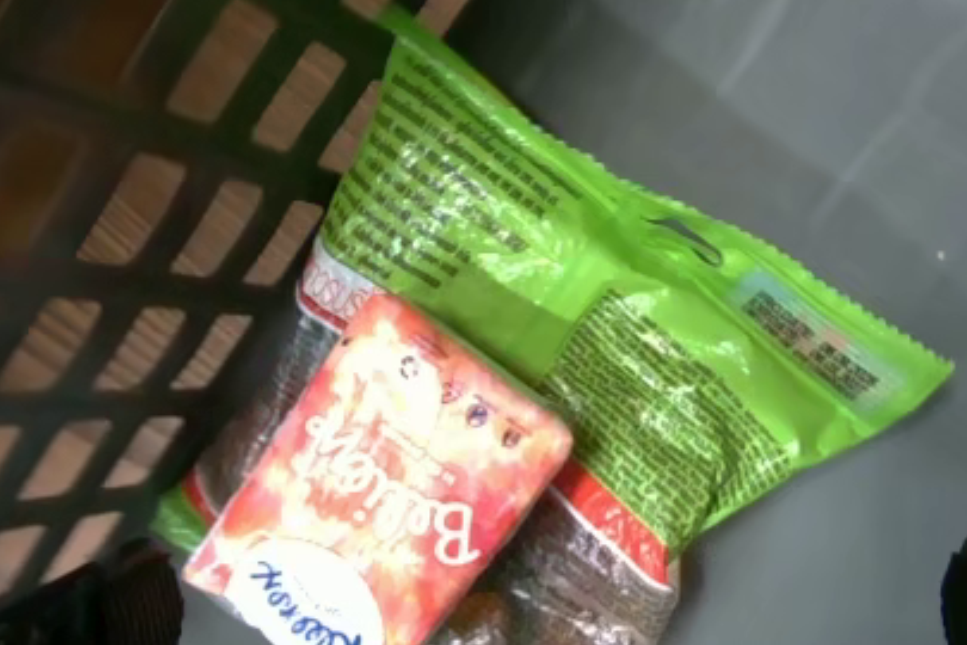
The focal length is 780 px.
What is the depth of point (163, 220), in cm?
16.3
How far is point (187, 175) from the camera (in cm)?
16.0
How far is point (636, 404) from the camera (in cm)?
17.5
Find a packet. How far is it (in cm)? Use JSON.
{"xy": [416, 450], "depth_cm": 15.6}
